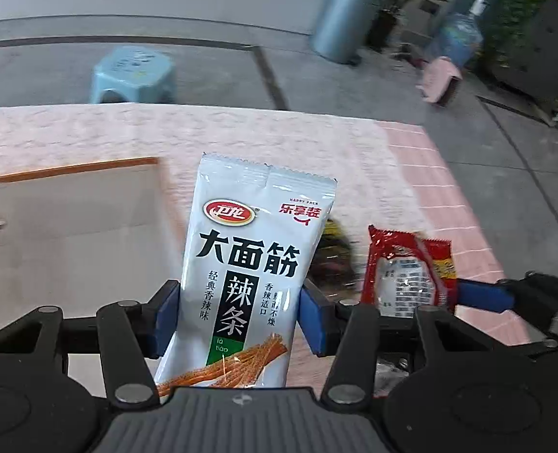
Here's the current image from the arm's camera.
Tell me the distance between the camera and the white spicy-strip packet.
141 millimeters
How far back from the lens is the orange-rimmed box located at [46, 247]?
336 millimeters
